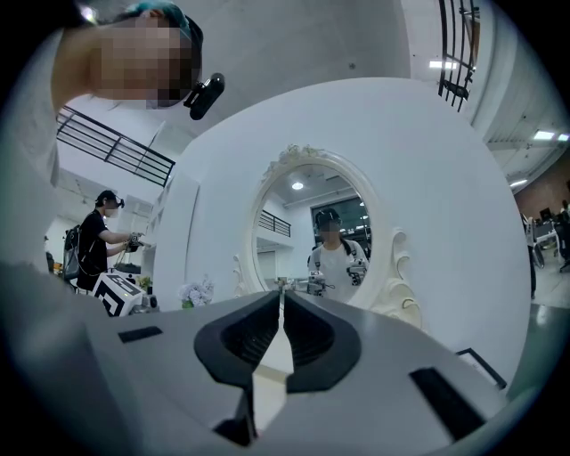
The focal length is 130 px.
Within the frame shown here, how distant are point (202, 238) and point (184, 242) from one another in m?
0.267

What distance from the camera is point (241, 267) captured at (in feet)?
1.724

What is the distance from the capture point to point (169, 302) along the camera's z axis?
705mm

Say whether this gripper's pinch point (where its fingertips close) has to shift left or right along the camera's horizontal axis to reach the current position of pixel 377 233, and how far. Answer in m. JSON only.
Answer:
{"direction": "right", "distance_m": 0.253}

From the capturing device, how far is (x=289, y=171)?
55.9 centimetres

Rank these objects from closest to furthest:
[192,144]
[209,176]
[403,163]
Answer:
[403,163] → [209,176] → [192,144]

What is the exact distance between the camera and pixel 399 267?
269mm

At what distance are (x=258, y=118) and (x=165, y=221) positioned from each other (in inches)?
42.99

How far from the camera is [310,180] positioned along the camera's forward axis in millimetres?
525

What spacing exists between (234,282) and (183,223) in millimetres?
765

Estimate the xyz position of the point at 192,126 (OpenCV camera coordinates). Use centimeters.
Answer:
(-298.2, -320.8, 321.9)

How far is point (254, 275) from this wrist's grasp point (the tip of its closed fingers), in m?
0.438

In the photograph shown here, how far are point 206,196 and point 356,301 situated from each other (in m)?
1.133

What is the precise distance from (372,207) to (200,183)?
1.352 meters

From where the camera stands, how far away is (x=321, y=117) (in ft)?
1.835

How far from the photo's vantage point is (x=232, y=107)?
10.349 feet

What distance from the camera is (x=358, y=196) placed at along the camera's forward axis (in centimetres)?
39.0

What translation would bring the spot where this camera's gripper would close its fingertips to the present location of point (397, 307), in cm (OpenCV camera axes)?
(28.5, 15.1, 14.0)

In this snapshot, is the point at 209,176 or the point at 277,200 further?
the point at 209,176

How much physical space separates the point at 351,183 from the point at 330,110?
46.9cm

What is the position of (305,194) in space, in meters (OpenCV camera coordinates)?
(0.078, -0.126, 0.530)

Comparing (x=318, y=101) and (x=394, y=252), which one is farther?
(x=318, y=101)

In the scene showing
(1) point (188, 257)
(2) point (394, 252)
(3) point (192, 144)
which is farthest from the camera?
(3) point (192, 144)

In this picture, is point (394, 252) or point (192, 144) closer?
point (394, 252)

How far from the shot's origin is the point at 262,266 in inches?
21.47

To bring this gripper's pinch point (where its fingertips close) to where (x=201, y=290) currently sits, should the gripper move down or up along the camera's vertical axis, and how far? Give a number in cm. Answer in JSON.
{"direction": "down", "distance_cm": 20.2}

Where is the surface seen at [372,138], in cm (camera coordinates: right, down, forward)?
(32.9, -33.1, 40.5)
